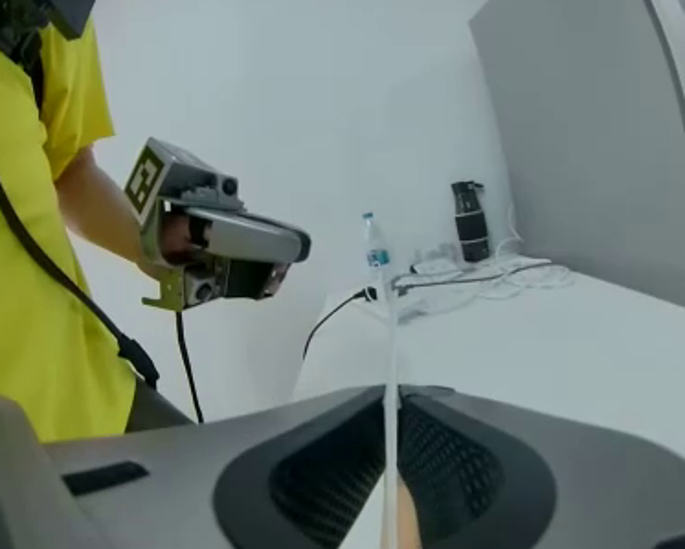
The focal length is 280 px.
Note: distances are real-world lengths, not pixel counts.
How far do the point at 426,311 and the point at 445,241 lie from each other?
1.198 ft

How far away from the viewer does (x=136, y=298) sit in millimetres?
946

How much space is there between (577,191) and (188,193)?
2.309 feet

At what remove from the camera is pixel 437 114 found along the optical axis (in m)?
0.744

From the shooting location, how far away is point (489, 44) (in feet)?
1.798

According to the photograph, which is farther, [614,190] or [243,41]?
[243,41]

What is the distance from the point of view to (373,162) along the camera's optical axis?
0.799 metres

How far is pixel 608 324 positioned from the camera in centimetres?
29.7

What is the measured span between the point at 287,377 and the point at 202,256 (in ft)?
2.636

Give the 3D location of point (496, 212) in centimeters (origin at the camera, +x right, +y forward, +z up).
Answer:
(49.3, 79.0, 19.9)

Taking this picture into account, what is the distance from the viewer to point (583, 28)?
28.6 cm

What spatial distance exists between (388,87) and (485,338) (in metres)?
0.772

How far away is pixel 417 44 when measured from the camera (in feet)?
2.288

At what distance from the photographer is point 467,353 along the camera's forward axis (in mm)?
389

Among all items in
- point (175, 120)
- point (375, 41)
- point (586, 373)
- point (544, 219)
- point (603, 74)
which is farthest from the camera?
point (175, 120)

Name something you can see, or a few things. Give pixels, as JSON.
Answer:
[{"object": "card", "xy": [388, 318]}]

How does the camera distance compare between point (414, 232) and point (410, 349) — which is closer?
point (410, 349)

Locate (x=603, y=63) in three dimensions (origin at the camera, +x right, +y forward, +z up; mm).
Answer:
(463, 285, 387)
